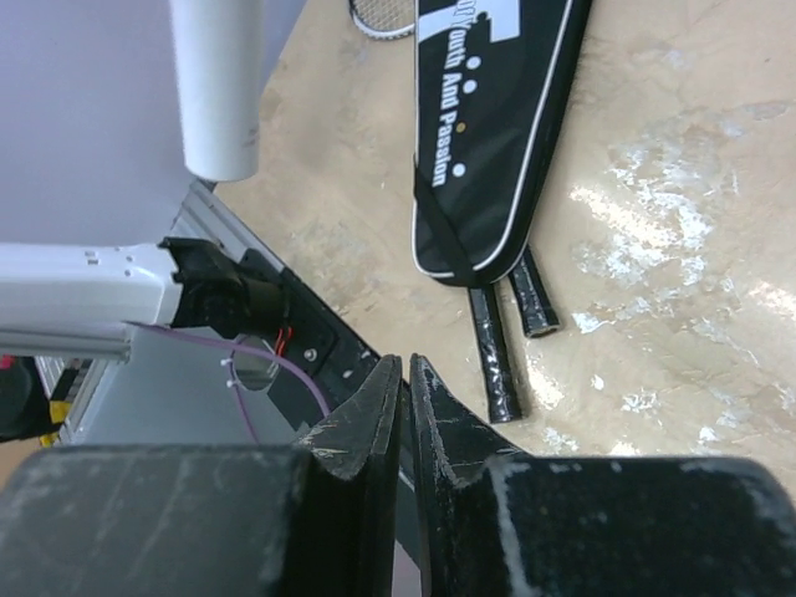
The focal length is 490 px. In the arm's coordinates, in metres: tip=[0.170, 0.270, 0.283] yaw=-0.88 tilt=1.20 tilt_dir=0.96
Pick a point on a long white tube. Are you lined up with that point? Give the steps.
Long white tube: at (219, 42)
Spot straight below the gripper: (612, 399)
Error right in the picture ≈ -0.200 m
Error up in the picture ≈ 0.255 m
Picture right, in the arm's axes = (cos(yaw), sin(yaw)) = (cos(-0.88), sin(-0.88)) = (0.637, -0.771)
Picture up, in the arm's axes = (-sin(yaw), cos(yaw)) = (0.771, 0.637)
Move = error right × picture right + error up × picture up = -0.200 × (0.637, -0.771) + 0.255 × (0.771, 0.637) = (0.069, 0.317) m
Goal = tip + move = (0.170, 0.270) + (0.069, 0.317) = (0.239, 0.587) m
Distance to move = √(0.069² + 0.317²) = 0.324 m
Lined up (within 0.02 m)? 0.324 ≥ 0.02, so no
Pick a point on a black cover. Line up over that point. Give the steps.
Black cover: at (495, 59)
Spot straight below the gripper: (612, 399)
Error right in the picture ≈ -0.058 m
Error up in the picture ≈ 0.291 m
Picture right, in the arm's axes = (cos(yaw), sin(yaw)) = (cos(-0.88), sin(-0.88)) = (0.637, -0.771)
Picture up, in the arm's axes = (-sin(yaw), cos(yaw)) = (0.771, 0.637)
Move = error right × picture right + error up × picture up = -0.058 × (0.637, -0.771) + 0.291 × (0.771, 0.637) = (0.187, 0.230) m
Goal = tip + move = (0.170, 0.270) + (0.187, 0.230) = (0.357, 0.500) m
Distance to move = √(0.187² + 0.230²) = 0.296 m
Already lined up (within 0.02 m)? 0.296 ≥ 0.02, so no
